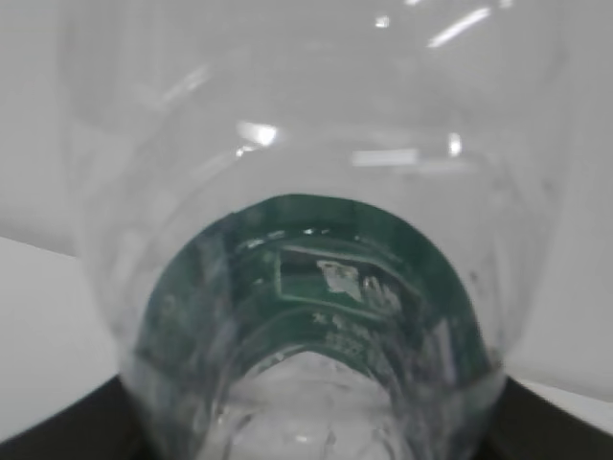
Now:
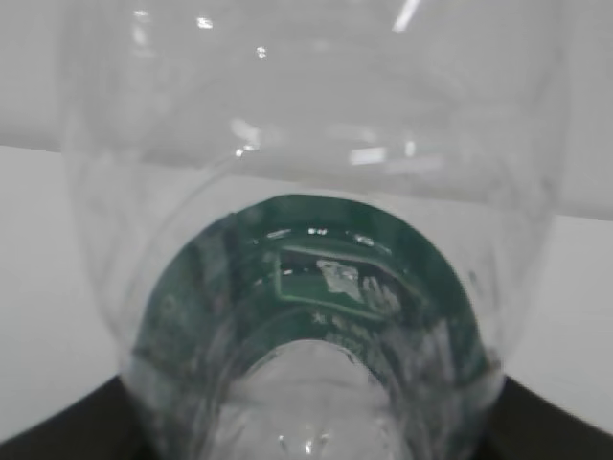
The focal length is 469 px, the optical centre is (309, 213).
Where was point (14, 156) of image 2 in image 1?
[23, 250]
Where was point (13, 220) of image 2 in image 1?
[12, 321]
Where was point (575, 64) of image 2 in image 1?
[554, 242]
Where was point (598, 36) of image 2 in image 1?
[576, 222]
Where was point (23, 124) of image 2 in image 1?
[38, 219]
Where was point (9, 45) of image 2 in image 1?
[43, 150]
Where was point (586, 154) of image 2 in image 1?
[563, 322]
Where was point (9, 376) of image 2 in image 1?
out of view
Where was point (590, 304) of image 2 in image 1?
out of view
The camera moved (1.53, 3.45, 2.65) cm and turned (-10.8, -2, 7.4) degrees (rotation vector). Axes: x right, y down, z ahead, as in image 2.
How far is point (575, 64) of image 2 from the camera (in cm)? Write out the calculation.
Same point in image 1: (554, 242)
Lens distortion: small
Without the rotation = (554, 242) rotated by (10.8, 2, -7.4) degrees = (574, 119)
Parallax in y = 119 − 64 = 55 px
Pixels from centre = 119 − 213 = -94 px
Depth = (focal length × move down − pixels from centre × move ahead) / parallax = (469 × 3.45 − (-94) × 2.65) / 55 = (1618.05 − (-249.1)) / 55 = 1867.15 / 55 = 33.9 cm
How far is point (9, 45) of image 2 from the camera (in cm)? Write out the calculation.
Same point in image 1: (43, 150)
Lens distortion: small
Without the rotation = (43, 150) rotated by (10.8, 2, -7.4) degrees = (43, 94)
Parallax in y = 94 − 45 = 49 px
Pixels from centre = 94 − 213 = -119 px
Depth = (focal length × move down − pixels from centre × move ahead) / parallax = (469 × 3.45 − (-119) × 2.65) / 49 = (1618.05 − (-315.35)) / 49 = 1933.4 / 49 = 39.5 cm
